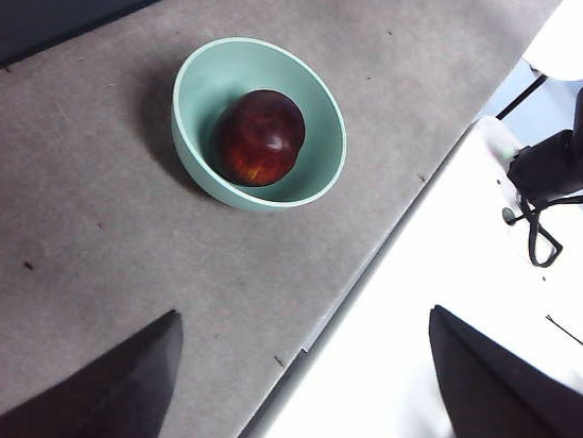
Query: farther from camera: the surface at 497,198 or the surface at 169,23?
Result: The surface at 497,198 is farther.
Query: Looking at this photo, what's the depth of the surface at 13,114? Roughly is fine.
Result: Looks like 29 cm.
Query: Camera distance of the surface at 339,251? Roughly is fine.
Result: Somewhere near 37 cm.
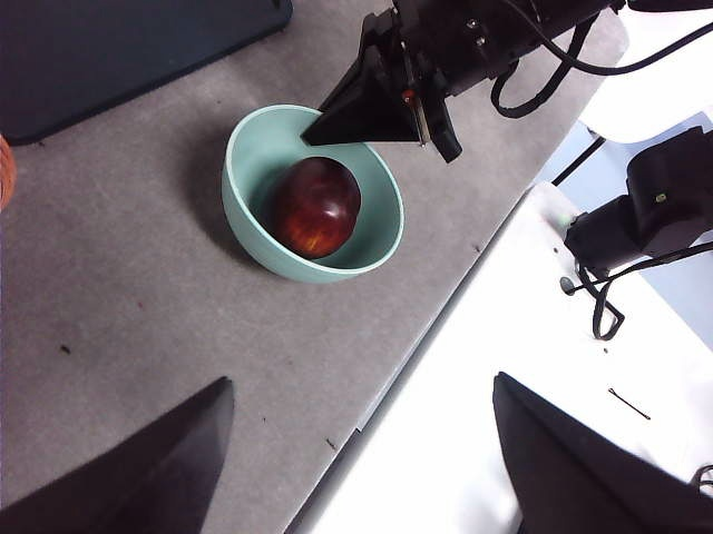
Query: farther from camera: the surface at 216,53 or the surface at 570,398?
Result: The surface at 570,398 is farther.
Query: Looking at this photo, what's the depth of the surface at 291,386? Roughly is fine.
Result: Looks like 32 cm.
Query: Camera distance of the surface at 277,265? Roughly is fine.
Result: Somewhere near 30 cm.
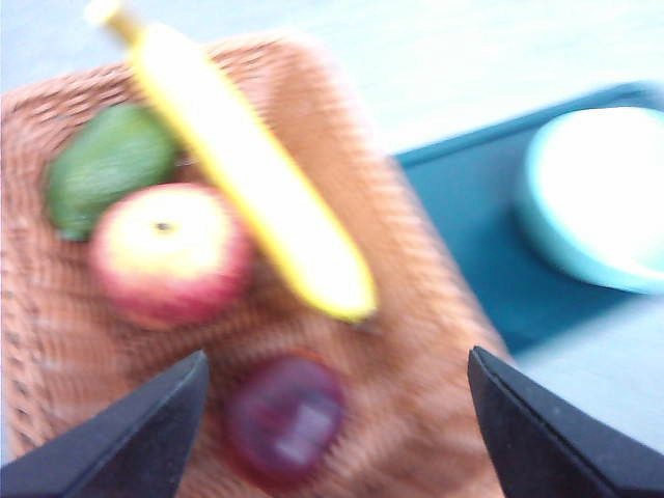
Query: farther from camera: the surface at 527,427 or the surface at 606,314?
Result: The surface at 606,314 is farther.
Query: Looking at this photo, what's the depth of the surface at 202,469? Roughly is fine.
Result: Looks like 23 cm.
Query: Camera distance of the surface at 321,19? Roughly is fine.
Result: Somewhere near 40 cm.
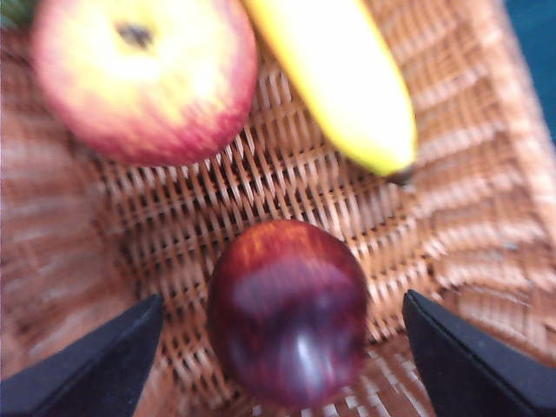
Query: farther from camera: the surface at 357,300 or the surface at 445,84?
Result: The surface at 445,84 is farther.
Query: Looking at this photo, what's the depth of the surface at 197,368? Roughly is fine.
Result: Looks like 18 cm.
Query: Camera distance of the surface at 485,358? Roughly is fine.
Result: Somewhere near 8 cm.
